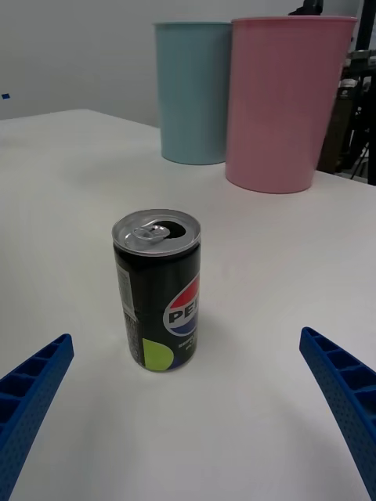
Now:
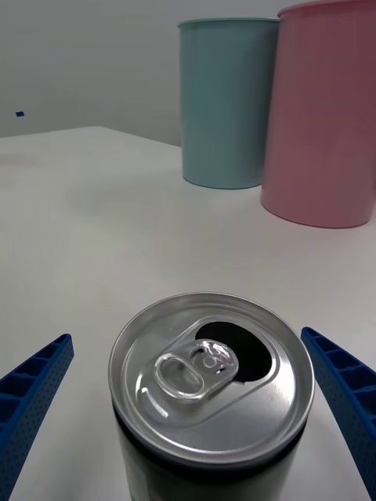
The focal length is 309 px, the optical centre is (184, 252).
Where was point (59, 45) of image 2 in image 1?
[39, 26]
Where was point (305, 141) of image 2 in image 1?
[255, 124]
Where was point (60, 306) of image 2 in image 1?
[70, 249]
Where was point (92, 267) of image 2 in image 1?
[90, 224]
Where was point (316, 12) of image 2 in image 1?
[257, 25]
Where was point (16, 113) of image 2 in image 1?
[2, 96]
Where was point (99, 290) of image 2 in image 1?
[97, 239]
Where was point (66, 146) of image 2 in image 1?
[55, 129]
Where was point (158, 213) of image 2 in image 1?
[141, 185]
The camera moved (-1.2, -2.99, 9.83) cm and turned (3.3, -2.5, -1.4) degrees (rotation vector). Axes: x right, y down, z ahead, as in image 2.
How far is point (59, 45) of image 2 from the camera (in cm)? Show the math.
In image 1: (39, 26)
Lens distortion: too large to triangulate
Depth ≈ 126.4 cm
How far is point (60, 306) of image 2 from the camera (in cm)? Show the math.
In image 1: (70, 249)
Lens distortion: small
Without the rotation = (70, 249) rotated by (-3.3, 2.5, 1.4) degrees = (85, 264)
Shift in y = 264 − 306 = -42 px
Pixels from centre = 264 − 252 = 12 px
Depth = (focal length × move down − pixels from centre × move ahead) / shift = (309 × (-2.99) − 12 × 9.83) / (-42) = (-923.91 − 117.96) / (-42) = -1041.87 / (-42) = 24.8 cm
